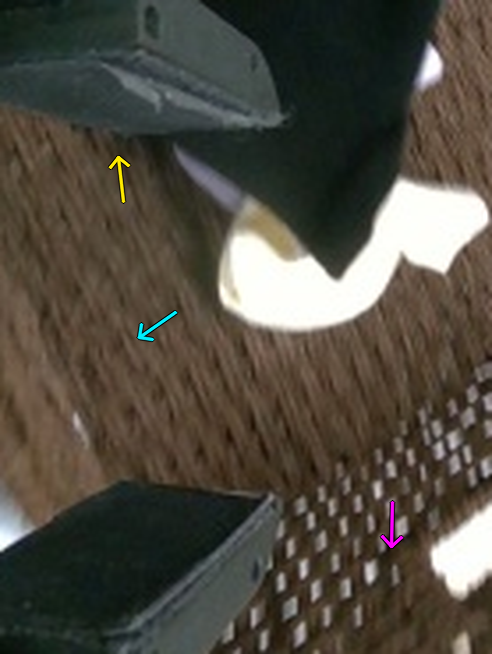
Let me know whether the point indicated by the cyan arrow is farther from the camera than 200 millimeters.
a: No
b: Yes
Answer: b
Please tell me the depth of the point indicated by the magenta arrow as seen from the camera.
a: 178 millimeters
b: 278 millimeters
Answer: b
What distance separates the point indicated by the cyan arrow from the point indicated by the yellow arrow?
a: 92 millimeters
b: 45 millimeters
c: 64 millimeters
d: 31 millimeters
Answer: c
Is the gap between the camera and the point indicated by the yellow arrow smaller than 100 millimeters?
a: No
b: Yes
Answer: a
